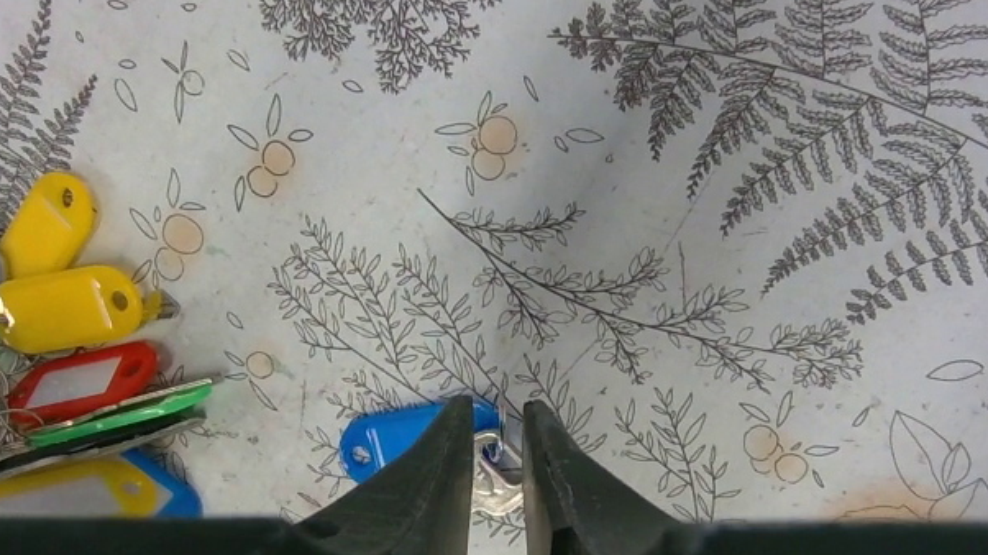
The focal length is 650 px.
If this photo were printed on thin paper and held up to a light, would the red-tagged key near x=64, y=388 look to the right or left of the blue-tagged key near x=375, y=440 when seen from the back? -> Right.
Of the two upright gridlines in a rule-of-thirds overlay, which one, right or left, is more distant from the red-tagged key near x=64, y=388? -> Right.
